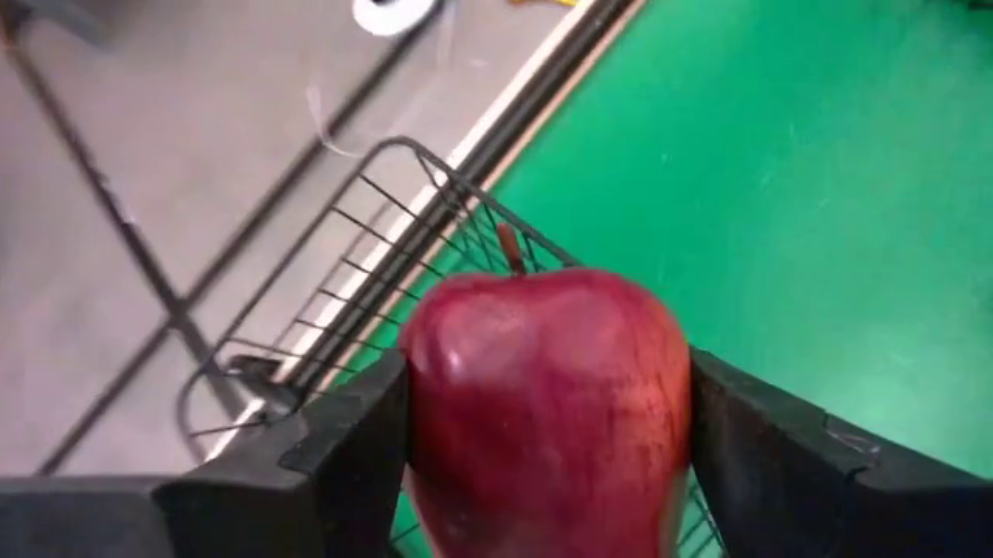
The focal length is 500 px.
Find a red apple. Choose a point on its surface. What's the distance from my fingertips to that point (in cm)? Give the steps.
Where the fingertips would meet: pixel (547, 371), depth ≈ 11.0 cm
Red apple: pixel (546, 351), depth ≈ 8.7 cm
Forward = object depth - fingertip depth = 8.7 - 11.0 = -2.3 cm
Right of the fingertips ≈ -0.2 cm
Down from the fingertips ≈ -0.7 cm
Straight-line distance = √(forward² + right² + down²) = √((-2.3)² + (-0.2)² + (-0.7)²) = 2.4 cm
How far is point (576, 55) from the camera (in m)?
0.393
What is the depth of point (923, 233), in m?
0.295
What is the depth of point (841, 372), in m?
0.293
